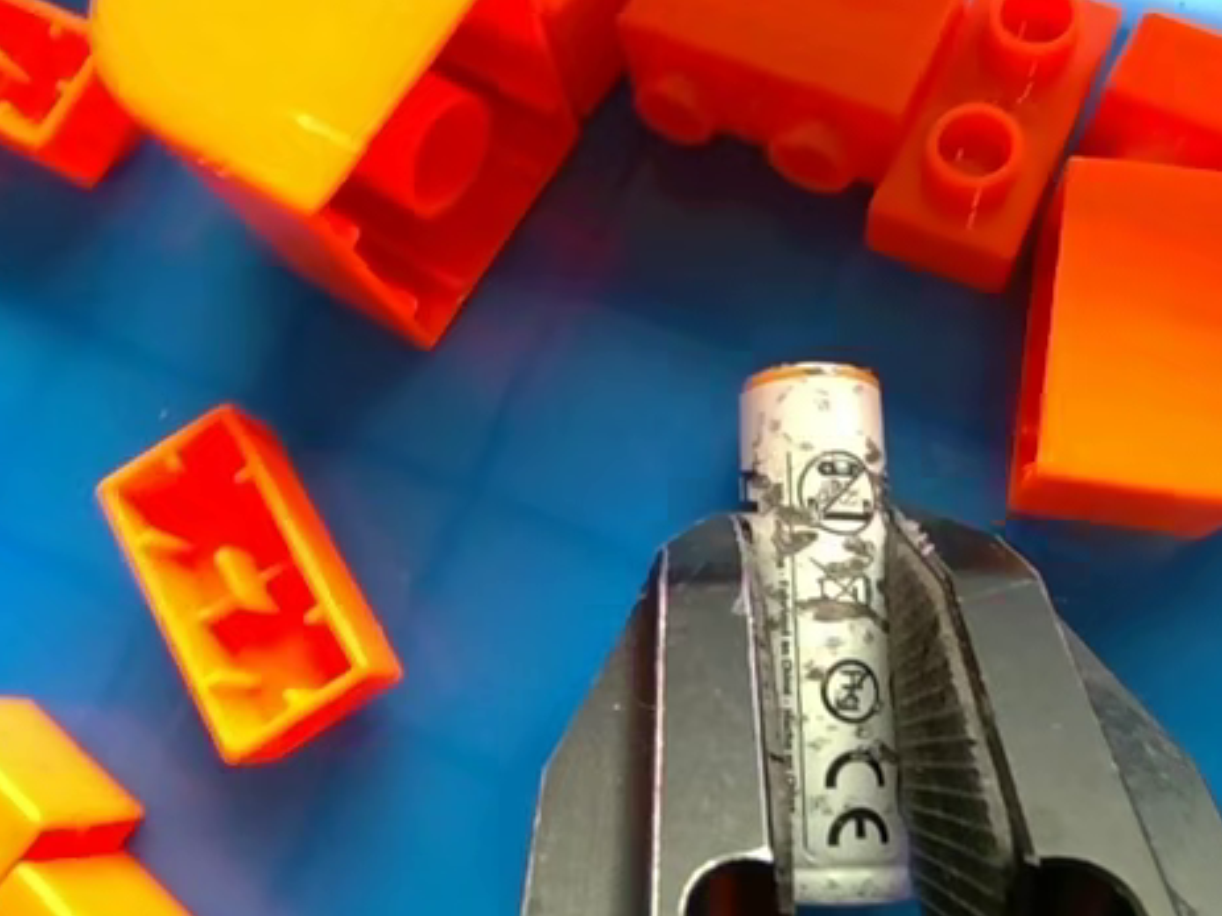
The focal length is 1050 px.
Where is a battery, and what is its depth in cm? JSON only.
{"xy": [811, 418], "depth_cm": 9.6}
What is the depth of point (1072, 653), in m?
0.072
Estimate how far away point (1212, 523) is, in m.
0.101
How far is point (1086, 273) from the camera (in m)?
0.101
